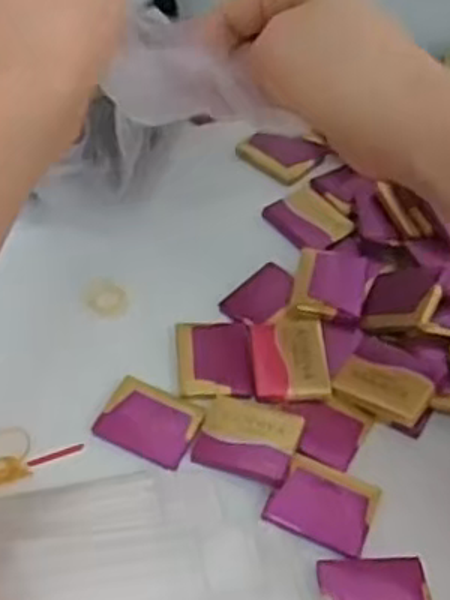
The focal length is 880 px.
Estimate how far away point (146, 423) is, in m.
0.370
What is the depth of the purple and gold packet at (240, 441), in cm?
36.2
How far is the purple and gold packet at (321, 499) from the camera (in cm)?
34.5
